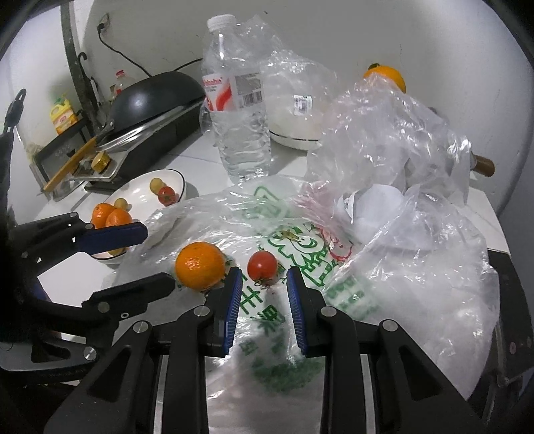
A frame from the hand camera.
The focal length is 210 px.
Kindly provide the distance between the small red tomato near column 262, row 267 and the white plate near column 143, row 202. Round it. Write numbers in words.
twenty-four centimetres
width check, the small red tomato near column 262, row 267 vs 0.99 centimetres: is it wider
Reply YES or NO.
YES
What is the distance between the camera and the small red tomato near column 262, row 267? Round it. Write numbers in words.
sixteen centimetres
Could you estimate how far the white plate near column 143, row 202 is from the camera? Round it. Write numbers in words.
twenty-nine centimetres
